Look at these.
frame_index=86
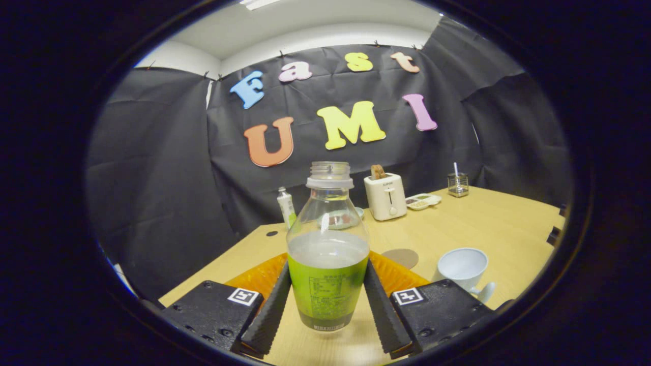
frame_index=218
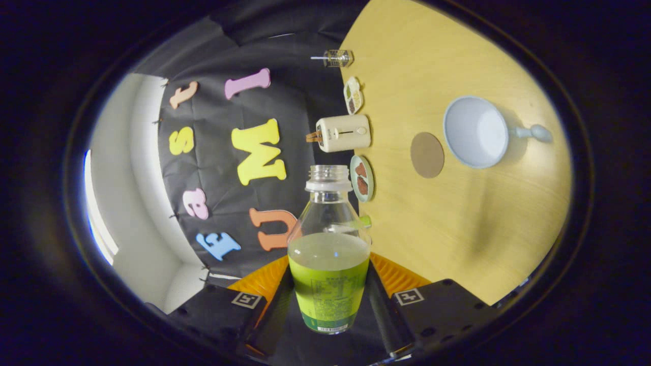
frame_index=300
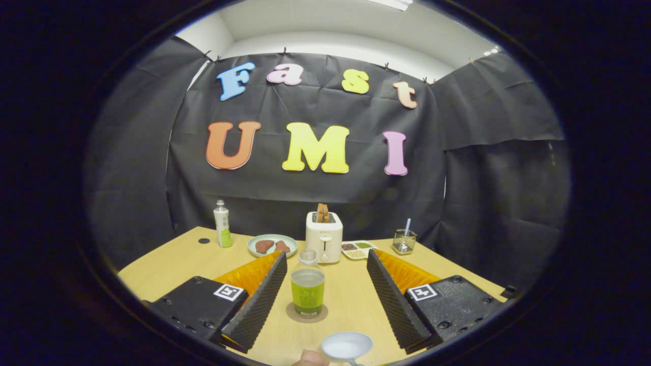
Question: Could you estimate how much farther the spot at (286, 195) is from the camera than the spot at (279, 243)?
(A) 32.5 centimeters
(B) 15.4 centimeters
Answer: B

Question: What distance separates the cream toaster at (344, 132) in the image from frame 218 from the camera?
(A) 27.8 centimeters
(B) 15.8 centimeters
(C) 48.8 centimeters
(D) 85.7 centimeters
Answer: C

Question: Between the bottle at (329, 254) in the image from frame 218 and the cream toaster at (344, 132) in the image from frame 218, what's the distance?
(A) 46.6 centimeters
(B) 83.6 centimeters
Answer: A

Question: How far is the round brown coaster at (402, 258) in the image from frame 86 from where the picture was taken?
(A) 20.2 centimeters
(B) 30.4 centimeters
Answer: B

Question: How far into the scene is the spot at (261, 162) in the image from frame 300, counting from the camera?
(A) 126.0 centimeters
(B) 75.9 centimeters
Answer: B

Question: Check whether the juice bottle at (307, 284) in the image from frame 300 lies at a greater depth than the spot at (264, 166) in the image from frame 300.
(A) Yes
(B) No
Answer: B

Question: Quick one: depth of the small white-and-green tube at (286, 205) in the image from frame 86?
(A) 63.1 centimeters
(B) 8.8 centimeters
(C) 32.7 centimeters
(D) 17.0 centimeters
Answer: A

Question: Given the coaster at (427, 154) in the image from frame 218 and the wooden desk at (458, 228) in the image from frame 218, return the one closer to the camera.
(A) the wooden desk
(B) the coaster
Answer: A

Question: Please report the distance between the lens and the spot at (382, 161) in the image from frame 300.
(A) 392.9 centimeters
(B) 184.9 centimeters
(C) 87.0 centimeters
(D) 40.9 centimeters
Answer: C

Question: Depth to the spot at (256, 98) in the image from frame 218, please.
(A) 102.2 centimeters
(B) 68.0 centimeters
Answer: B

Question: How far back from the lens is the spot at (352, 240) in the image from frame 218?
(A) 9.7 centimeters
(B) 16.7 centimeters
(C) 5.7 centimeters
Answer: A

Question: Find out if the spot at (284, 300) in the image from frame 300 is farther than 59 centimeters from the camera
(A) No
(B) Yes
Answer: A

